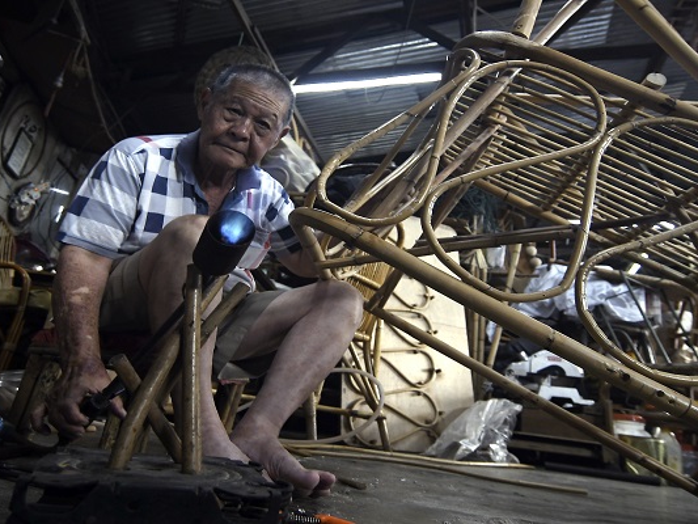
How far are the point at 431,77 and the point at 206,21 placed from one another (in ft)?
6.76

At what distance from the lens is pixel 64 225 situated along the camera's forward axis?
1044mm

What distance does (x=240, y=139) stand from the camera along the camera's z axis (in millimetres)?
1274

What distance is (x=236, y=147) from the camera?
4.19ft

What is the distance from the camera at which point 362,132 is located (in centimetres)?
579

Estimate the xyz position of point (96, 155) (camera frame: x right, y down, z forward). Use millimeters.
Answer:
(-2782, -1174, 5613)

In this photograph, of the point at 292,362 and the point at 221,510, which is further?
the point at 292,362

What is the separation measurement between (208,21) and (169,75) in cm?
90

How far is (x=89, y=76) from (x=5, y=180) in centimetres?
134

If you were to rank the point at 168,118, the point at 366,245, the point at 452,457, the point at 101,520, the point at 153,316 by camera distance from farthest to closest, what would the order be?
the point at 168,118 > the point at 452,457 > the point at 153,316 > the point at 366,245 > the point at 101,520

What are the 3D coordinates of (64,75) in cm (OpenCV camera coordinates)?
(-233, -153, 418)

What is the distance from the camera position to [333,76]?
4885 mm

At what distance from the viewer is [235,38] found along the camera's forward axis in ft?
15.2

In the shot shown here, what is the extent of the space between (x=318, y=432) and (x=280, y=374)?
69.4 inches

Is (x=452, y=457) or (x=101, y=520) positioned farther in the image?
(x=452, y=457)

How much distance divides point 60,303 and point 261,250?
1.95 feet

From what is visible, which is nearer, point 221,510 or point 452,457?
point 221,510

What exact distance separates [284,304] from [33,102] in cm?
469

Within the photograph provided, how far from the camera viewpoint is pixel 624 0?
0.84 metres

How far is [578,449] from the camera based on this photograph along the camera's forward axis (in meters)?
2.58

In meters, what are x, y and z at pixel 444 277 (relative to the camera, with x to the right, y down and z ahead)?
(0.14, 0.02, 0.75)

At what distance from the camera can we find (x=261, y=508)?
1.67ft

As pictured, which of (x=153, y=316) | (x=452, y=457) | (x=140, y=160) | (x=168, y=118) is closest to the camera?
(x=153, y=316)
